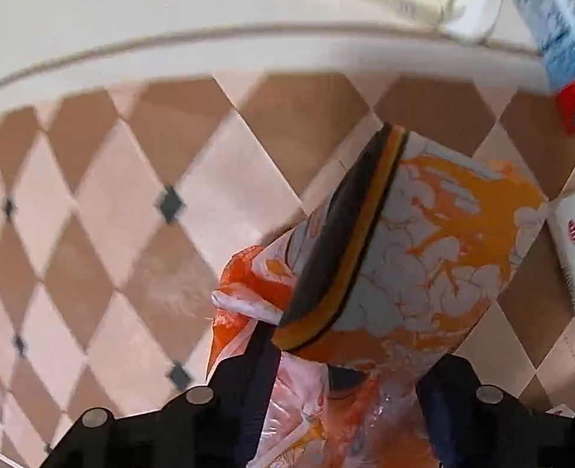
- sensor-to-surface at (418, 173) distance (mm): 66
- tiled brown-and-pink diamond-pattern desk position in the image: (101, 208)
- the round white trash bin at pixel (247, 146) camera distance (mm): no round white trash bin in this image
